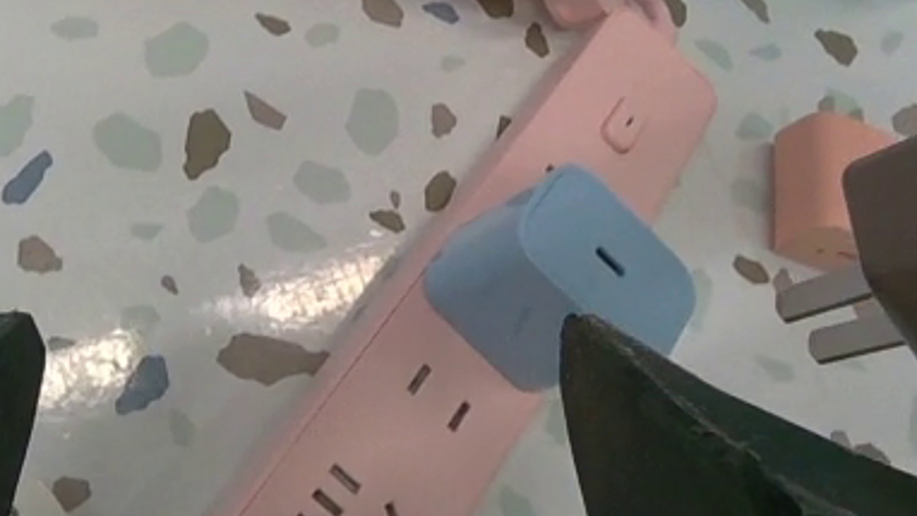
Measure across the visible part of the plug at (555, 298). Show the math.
Real span ≈ 4.8 cm
Endpoints: (491, 363), (637, 217)
Span in the image = √((637 − 491)² + (363 − 217)²) = 206 px
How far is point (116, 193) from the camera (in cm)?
23.4
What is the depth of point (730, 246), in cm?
29.7
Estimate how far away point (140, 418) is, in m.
0.217
